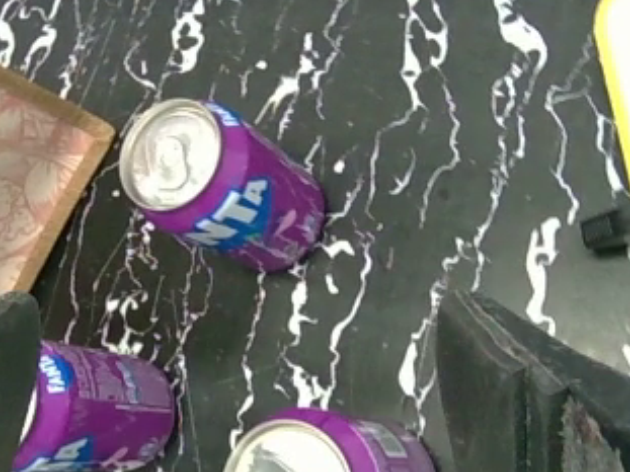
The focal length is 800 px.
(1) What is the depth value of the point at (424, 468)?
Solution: 37.3 centimeters
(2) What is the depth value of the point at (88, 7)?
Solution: 56.9 centimeters
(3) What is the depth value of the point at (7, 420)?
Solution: 12.7 centimeters
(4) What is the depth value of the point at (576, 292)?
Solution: 39.0 centimeters
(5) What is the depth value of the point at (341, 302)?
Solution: 43.6 centimeters
